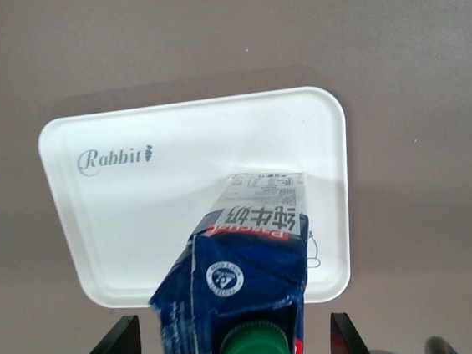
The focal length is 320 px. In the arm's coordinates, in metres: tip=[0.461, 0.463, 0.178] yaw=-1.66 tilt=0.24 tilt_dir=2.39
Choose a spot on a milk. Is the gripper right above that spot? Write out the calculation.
Milk: pixel (239, 287)
Spot straight below the gripper: (235, 319)
Offset right in the image ~ 0.005 m
Offset up in the image ~ 0.027 m
Image right, in the arm's axes = (cos(yaw), sin(yaw)) = (cos(-1.66), sin(-1.66)) = (-0.089, -0.996)
Image up, in the arm's axes = (-sin(yaw), cos(yaw)) = (0.996, -0.089)
Move = offset right * image right + offset up * image up = 0.005 * (-0.089, -0.996) + 0.027 * (0.996, -0.089) = (0.026, -0.007) m
Target = tip + move = (0.461, 0.463) + (0.026, -0.007) = (0.487, 0.456) m
Distance to move = sqrt(0.026**2 + (-0.007)**2) = 0.027 m
Lined up (within 0.02 m)? 0.027 >= 0.02, so no
